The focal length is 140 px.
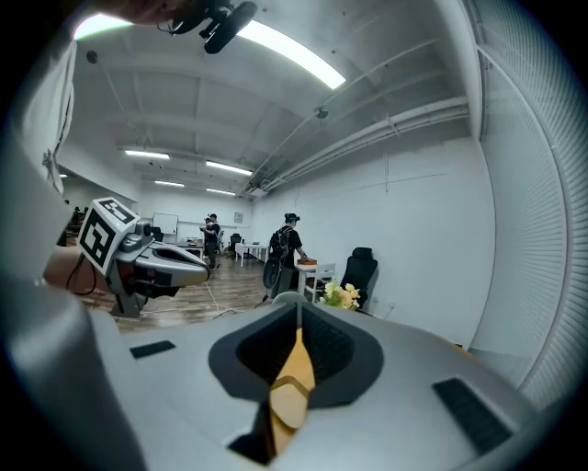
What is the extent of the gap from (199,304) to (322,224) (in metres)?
2.829

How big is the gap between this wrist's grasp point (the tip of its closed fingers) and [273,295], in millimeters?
2270

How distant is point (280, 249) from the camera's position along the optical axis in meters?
2.077

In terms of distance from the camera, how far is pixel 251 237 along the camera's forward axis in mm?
6802

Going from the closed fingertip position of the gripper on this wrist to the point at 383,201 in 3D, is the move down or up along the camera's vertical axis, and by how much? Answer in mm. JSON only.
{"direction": "up", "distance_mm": 560}

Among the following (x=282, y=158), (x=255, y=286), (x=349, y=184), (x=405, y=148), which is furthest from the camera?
(x=282, y=158)

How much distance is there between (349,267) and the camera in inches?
85.02

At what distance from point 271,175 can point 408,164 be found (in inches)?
167.82

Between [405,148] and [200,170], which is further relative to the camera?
[200,170]

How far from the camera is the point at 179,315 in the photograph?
1459mm

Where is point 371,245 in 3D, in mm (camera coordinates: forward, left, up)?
(2049, -1199, -170)

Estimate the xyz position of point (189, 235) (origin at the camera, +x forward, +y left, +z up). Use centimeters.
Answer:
(572.4, 514.7, -7.0)

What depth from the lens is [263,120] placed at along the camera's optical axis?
2633 millimetres

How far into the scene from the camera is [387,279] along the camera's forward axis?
1.785m

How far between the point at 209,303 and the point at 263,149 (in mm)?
4023

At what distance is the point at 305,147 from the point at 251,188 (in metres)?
2.908

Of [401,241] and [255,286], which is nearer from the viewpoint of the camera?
[401,241]

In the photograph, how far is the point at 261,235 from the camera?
20.192ft

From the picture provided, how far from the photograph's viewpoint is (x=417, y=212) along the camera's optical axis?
4.855ft

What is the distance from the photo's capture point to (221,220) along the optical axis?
6220mm

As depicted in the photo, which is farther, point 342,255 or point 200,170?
point 200,170

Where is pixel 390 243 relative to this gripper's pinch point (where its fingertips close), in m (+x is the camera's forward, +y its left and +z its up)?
(1.691, -1.372, -0.076)

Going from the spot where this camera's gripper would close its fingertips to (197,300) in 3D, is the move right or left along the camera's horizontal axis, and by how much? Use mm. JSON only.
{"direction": "left", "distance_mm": 1743}

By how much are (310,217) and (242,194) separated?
14.373 ft

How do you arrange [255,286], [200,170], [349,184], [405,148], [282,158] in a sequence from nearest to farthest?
[405,148] < [349,184] < [255,286] < [282,158] < [200,170]

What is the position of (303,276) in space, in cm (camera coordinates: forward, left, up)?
(214.1, -11.5, -66.5)

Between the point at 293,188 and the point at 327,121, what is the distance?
227.0 cm
